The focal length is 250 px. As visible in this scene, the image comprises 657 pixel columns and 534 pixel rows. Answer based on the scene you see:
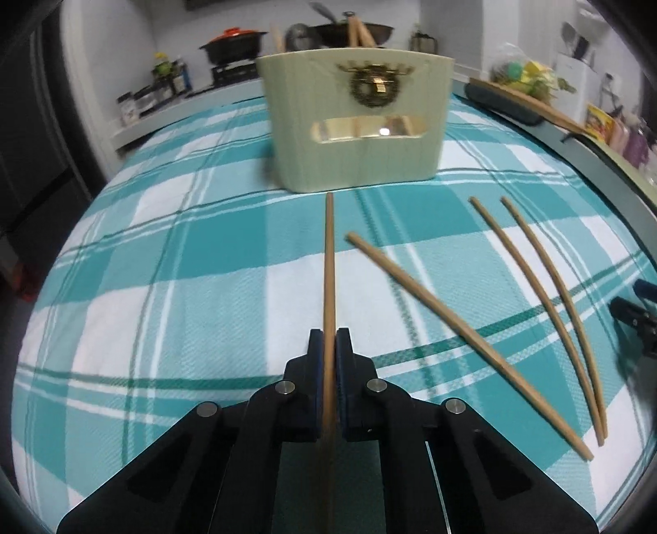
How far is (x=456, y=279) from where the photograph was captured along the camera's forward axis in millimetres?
146

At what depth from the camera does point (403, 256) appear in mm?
161

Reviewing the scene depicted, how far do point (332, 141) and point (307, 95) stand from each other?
1.67 inches

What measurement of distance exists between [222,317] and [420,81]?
21.8cm

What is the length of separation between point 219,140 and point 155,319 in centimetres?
32.1

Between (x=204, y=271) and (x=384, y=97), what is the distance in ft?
0.599

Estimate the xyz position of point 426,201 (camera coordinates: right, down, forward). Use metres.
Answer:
(0.085, -0.060, 0.198)

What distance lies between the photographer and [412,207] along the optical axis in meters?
0.193

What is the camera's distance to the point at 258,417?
61mm

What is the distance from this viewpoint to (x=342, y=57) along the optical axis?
0.412 feet

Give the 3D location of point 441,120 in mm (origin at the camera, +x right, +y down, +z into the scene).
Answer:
(99, -130, 173)

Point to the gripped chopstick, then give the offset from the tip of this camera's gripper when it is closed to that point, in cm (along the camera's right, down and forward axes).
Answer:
(329, 287), offset (0.2, -2.6, 1.2)

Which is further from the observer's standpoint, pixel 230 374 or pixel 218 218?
pixel 218 218

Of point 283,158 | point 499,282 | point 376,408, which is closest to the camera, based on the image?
point 376,408

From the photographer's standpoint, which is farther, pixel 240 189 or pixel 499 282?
pixel 240 189

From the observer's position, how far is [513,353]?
110 mm

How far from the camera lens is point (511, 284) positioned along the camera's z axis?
0.455 ft

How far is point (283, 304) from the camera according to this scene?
14.4 centimetres
